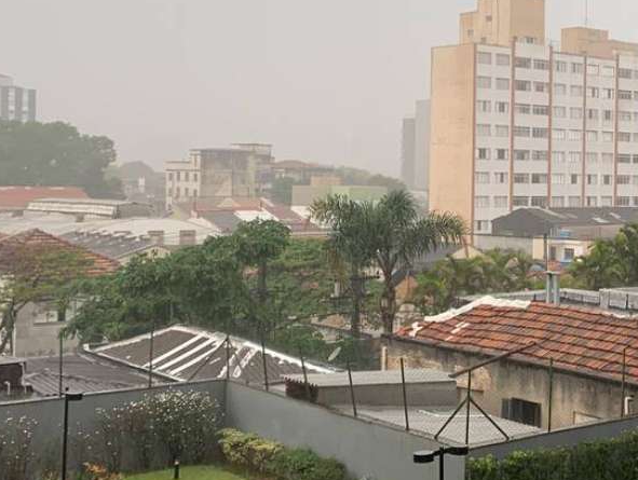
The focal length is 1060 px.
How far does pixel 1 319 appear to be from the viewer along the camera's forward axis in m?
35.1

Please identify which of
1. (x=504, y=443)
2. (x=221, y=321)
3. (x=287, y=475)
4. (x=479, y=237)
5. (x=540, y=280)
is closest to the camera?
(x=504, y=443)

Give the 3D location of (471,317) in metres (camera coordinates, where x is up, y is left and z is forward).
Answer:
(-1.51, -2.96, 20.54)

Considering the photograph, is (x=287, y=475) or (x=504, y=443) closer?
(x=504, y=443)

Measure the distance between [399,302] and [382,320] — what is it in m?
5.91

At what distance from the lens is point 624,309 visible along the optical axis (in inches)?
928

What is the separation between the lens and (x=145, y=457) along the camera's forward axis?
1847 cm

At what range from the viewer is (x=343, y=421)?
16.2 meters

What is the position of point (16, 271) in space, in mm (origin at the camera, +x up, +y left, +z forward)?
(-1033, 9990, 35217)

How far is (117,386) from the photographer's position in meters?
20.5

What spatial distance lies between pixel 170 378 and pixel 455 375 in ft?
21.4

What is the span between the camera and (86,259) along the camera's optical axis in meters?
38.5

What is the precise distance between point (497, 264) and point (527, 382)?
53.0 ft

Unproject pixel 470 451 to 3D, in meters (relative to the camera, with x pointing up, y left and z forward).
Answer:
(-2.74, -1.96, 13.72)

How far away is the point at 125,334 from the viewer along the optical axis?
27991mm

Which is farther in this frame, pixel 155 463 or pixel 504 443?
pixel 155 463

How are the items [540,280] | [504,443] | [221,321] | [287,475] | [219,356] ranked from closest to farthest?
[504,443] < [287,475] < [219,356] < [221,321] < [540,280]

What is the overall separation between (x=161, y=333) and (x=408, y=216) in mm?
9293

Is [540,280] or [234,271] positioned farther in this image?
[540,280]

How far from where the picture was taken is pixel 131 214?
223 ft

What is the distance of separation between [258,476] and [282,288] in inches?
710

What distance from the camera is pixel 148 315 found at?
28520mm

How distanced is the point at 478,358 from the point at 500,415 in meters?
1.21
